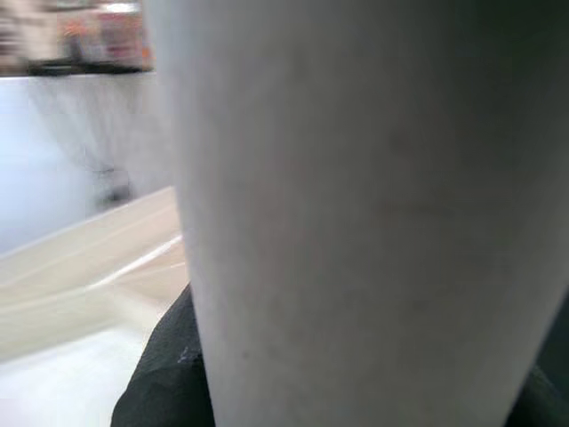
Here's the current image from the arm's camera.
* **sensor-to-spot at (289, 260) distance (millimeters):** 52
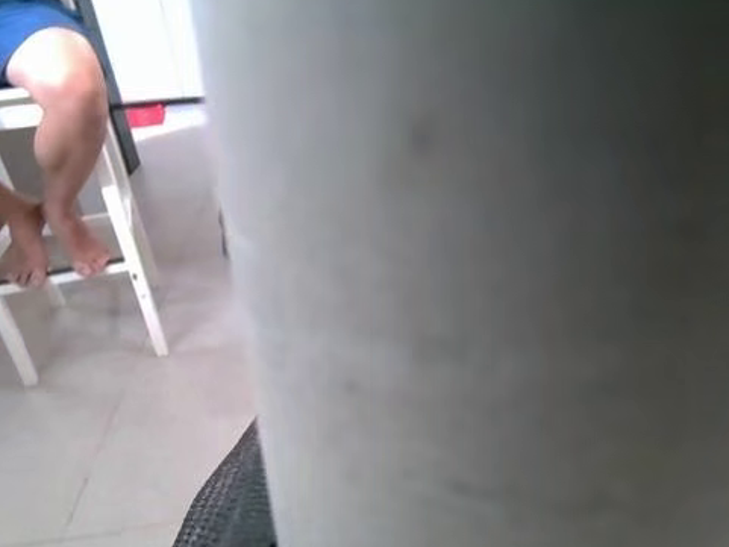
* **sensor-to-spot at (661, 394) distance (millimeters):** 49
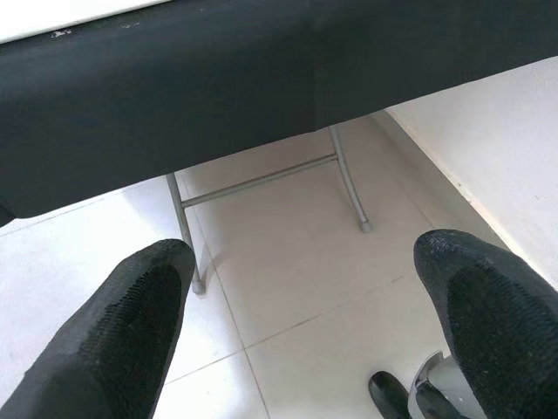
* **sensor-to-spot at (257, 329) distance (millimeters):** 873
